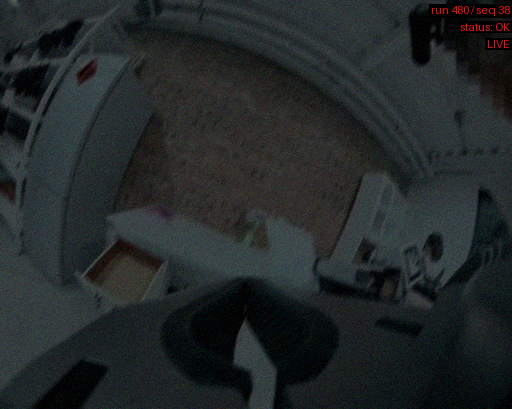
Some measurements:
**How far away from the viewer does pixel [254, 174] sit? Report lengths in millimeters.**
1320

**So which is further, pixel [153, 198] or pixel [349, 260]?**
pixel [349, 260]

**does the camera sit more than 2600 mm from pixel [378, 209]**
Nope

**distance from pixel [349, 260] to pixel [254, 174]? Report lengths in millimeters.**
1289

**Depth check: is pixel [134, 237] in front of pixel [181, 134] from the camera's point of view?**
Yep

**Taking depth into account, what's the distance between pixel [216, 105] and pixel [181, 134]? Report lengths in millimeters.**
431

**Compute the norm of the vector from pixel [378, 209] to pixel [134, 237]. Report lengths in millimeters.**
2135

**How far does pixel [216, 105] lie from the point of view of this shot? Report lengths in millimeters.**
1185

